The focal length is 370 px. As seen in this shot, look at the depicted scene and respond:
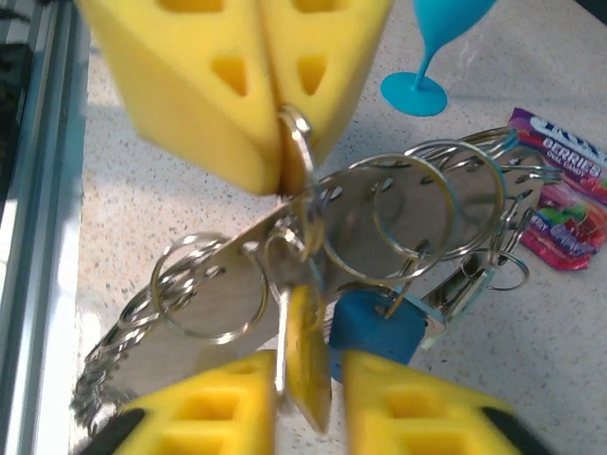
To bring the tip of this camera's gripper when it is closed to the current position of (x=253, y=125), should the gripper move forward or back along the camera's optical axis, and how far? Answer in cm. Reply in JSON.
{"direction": "back", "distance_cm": 4.0}

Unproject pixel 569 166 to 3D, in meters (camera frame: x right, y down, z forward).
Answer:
(0.236, -0.058, 0.328)

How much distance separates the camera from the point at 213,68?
0.174 feet

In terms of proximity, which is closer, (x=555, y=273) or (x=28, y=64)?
(x=555, y=273)

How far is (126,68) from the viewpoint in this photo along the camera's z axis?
5.5cm

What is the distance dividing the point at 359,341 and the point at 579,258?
0.879 feet

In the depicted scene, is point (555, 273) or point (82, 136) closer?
point (555, 273)

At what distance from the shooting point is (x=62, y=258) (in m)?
0.270

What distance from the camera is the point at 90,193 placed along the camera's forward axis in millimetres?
299

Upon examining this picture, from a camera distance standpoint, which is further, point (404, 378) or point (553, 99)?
point (553, 99)

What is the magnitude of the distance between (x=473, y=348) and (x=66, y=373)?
0.877ft

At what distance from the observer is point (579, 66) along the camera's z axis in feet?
1.555

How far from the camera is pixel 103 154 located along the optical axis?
32.2 cm

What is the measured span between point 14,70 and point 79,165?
0.138m

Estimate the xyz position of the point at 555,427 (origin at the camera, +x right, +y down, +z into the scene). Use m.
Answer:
(0.160, 0.125, 0.234)

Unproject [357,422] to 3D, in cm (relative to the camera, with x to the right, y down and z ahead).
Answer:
(0.9, 3.2, 6.3)

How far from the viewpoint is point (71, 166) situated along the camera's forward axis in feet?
1.041

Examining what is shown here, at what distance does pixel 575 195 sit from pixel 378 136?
0.176 metres

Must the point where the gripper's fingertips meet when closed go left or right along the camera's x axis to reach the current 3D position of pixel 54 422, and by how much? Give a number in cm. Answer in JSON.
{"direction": "left", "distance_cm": 14.6}

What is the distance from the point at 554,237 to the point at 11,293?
0.405 m

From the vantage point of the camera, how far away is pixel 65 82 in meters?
0.373

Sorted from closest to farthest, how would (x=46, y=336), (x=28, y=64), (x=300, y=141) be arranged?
1. (x=300, y=141)
2. (x=46, y=336)
3. (x=28, y=64)

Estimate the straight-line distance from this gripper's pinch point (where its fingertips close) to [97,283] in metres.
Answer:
0.221

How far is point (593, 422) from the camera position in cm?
23.8

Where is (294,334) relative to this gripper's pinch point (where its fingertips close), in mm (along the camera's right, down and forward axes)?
(-4, -14, -17)

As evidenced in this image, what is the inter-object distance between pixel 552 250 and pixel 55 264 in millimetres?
380

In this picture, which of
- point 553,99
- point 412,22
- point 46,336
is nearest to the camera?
point 46,336
